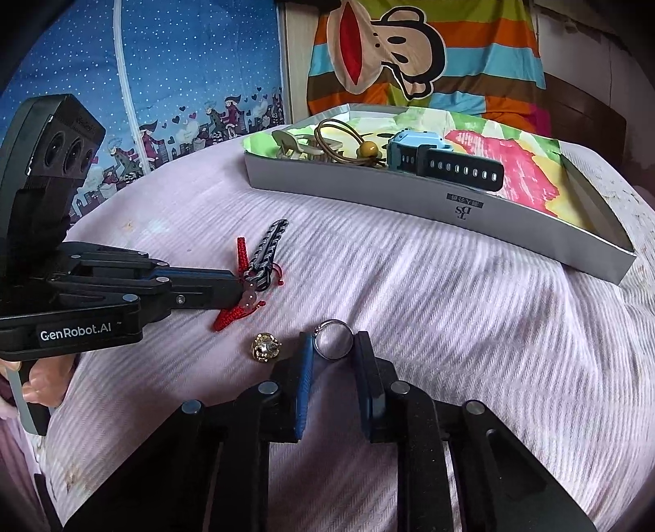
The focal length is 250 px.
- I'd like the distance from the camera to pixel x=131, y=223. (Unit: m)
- Pixel x=131, y=223 has a depth from the camera of 0.16 m.
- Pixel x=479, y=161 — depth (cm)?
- The estimated depth of pixel x=479, y=161 from the camera is 11 cm.
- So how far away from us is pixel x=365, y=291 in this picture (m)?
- The camera is separated from pixel x=365, y=291 by 0.13 m.
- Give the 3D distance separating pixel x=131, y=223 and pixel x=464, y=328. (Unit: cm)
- The segment joining pixel x=131, y=223 and pixel x=464, y=328 has a length of 25 cm.
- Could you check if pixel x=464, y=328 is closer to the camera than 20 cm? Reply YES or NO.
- YES.
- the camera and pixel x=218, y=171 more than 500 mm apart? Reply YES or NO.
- NO.
